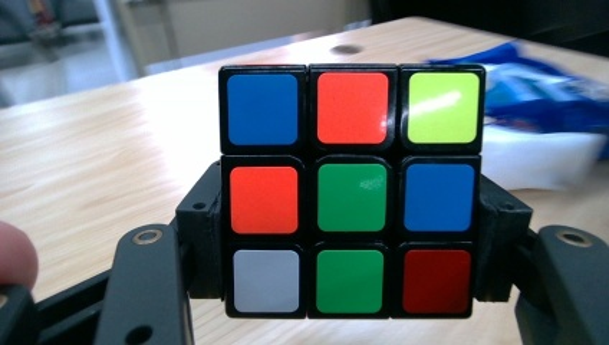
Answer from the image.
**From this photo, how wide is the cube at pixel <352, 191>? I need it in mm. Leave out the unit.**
16

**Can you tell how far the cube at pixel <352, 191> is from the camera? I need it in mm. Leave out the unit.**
76

